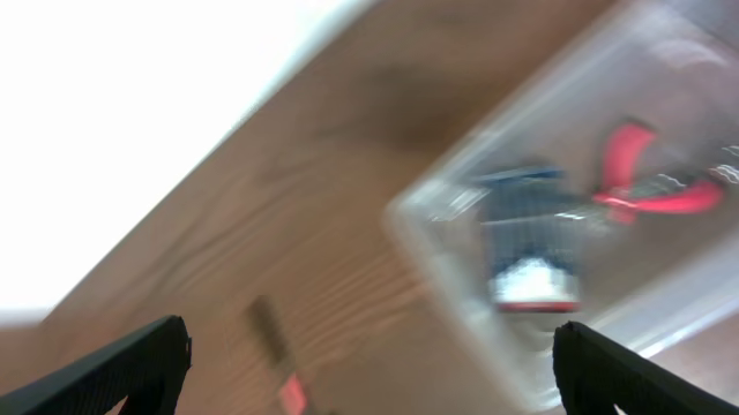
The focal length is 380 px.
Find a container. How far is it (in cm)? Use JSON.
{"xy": [648, 69], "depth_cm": 34.5}
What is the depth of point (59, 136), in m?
0.42
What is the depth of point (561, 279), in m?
0.35
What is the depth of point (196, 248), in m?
0.55
